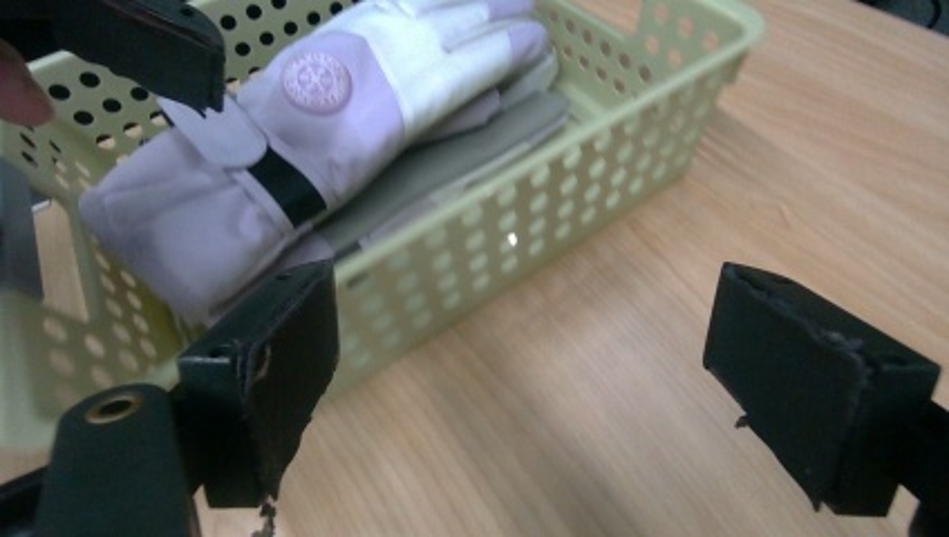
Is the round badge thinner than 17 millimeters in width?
No
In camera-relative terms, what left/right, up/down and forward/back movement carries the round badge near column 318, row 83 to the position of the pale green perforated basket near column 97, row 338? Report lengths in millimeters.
62 millimeters left; 108 millimeters down; 50 millimeters back
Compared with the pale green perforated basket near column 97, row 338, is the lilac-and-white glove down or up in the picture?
Up
